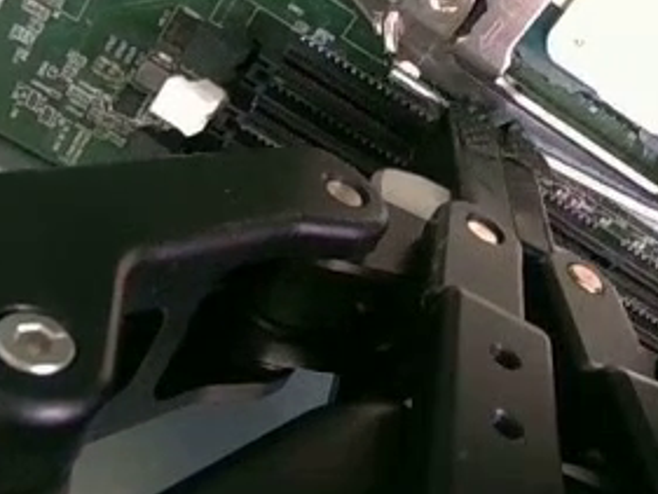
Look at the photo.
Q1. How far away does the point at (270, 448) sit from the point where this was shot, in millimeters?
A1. 79 millimeters.

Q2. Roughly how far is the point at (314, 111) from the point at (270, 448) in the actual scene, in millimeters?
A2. 89 millimeters.

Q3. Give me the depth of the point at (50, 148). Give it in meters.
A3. 0.170 meters.

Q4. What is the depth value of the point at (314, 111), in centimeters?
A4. 15.9 centimeters.

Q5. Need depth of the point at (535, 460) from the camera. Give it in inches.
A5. 3.1 inches.

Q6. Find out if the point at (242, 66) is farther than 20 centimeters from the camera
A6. No.

